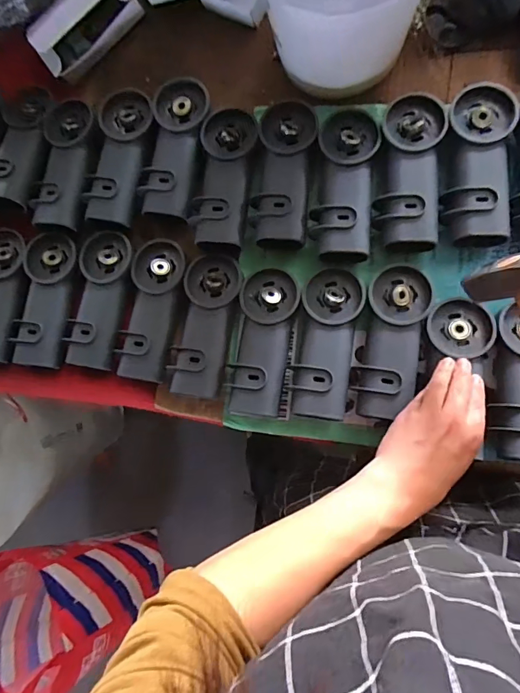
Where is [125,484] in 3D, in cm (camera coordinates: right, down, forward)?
(-40.0, 41.1, 126.6)

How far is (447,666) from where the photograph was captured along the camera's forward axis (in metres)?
0.148

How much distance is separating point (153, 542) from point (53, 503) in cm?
31.4

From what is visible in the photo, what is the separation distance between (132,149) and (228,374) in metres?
0.292

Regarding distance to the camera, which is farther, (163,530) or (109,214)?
(163,530)

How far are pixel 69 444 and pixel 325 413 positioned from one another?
2.806 feet

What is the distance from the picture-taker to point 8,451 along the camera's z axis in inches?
35.53

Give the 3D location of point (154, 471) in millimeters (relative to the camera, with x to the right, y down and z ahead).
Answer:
(-325, 387, 1314)

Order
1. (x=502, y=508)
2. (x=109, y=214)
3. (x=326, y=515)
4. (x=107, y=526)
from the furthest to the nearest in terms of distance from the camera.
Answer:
(x=107, y=526) → (x=109, y=214) → (x=502, y=508) → (x=326, y=515)

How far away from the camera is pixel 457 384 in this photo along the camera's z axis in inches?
15.71

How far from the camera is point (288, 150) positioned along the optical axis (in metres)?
0.474

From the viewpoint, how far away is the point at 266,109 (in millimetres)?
481

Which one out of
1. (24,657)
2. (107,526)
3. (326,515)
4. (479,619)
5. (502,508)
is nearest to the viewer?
(479,619)

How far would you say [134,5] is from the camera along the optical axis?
0.529 metres

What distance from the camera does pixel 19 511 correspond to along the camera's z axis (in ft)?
3.051

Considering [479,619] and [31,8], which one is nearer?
[479,619]

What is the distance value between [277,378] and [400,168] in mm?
255

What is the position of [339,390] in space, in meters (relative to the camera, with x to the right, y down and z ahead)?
(0.082, 0.045, 0.435)

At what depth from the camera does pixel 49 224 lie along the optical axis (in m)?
0.514

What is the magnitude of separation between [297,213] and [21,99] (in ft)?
1.296

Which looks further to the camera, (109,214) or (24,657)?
(24,657)

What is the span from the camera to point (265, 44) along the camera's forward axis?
1.725 ft

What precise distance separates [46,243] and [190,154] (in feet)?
0.678
